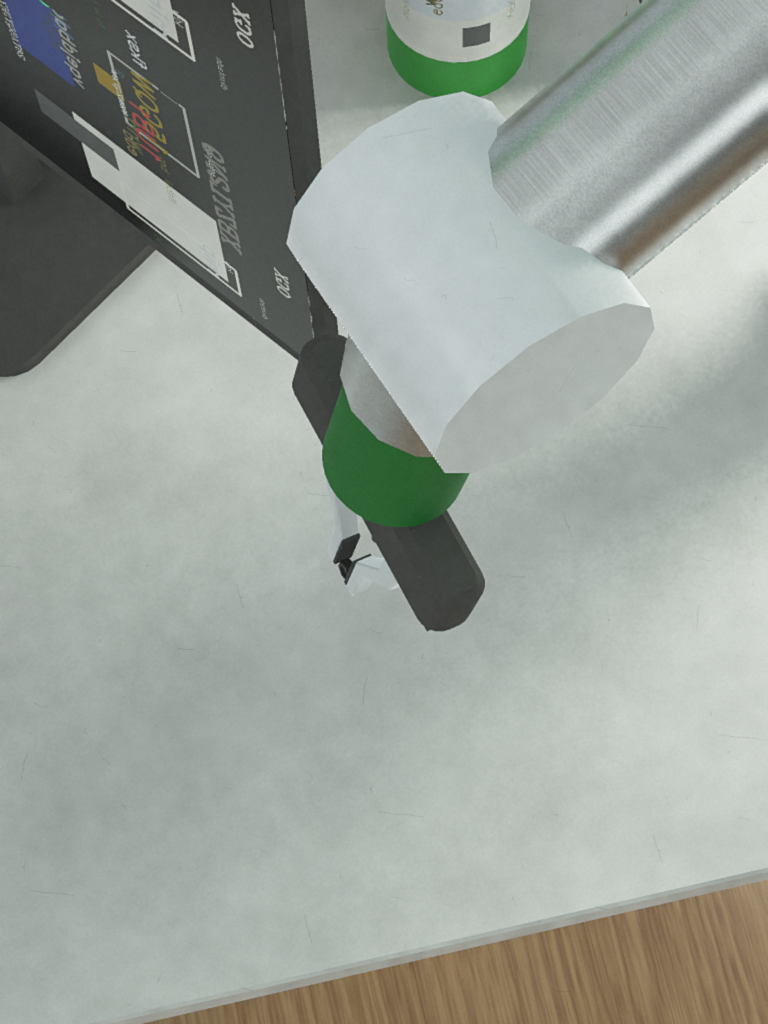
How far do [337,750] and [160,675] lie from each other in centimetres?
10.7

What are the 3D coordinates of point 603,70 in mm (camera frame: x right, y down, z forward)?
(74, -150, 642)

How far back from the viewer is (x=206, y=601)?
1.055 meters

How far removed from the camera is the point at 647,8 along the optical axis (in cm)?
64.7

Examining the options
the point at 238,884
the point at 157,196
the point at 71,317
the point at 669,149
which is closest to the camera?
the point at 669,149

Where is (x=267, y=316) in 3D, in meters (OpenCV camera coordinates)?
(-0.058, -0.097, 0.936)

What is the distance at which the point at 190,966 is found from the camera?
0.981m

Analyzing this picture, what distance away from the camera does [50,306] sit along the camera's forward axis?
111.6 centimetres

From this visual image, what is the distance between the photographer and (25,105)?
952mm

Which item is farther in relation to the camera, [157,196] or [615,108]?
[157,196]

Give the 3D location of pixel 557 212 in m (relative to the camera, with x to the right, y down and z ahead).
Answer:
(0.059, -0.101, 0.639)

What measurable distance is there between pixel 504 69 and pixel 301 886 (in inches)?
20.12

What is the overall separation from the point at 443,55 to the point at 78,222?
241mm

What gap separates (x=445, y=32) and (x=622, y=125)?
1.650 feet

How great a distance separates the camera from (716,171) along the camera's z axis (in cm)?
64.2

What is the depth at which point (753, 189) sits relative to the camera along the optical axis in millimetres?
1145

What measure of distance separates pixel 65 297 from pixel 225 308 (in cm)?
9.4

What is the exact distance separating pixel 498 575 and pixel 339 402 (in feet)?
1.034

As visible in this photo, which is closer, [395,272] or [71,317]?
[395,272]

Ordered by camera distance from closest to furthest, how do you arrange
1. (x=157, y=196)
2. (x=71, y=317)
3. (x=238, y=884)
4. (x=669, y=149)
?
(x=669, y=149)
(x=157, y=196)
(x=238, y=884)
(x=71, y=317)

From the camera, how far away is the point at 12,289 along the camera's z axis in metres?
1.120

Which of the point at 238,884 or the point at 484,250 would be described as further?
the point at 238,884

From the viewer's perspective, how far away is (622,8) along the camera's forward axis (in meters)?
1.196
